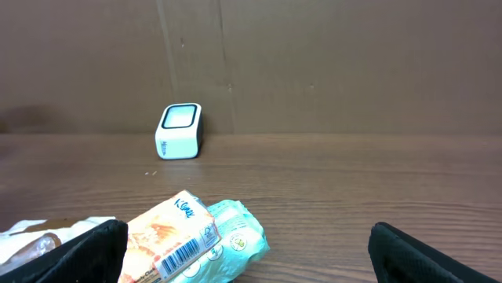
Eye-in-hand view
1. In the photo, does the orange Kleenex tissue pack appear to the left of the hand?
Yes.
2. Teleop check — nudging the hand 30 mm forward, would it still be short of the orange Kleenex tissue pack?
Yes.
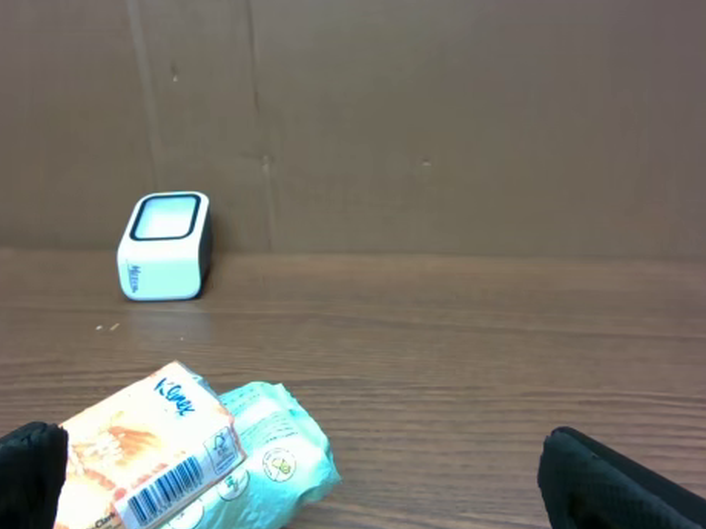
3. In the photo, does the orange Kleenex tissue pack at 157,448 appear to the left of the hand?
Yes.
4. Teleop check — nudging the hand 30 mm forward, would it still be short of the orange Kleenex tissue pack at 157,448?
Yes.
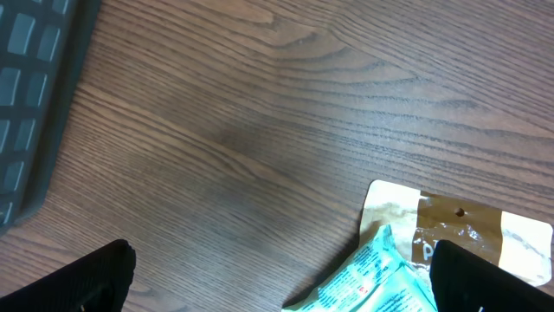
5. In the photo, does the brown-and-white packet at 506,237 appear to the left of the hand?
No.
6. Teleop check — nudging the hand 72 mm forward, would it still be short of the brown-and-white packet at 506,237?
Yes.
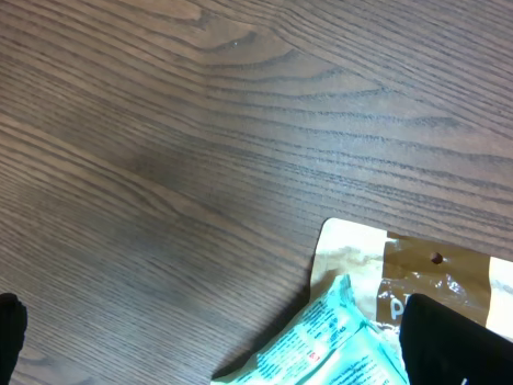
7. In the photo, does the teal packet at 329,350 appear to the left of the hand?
No.
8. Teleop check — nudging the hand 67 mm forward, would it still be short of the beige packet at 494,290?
Yes.
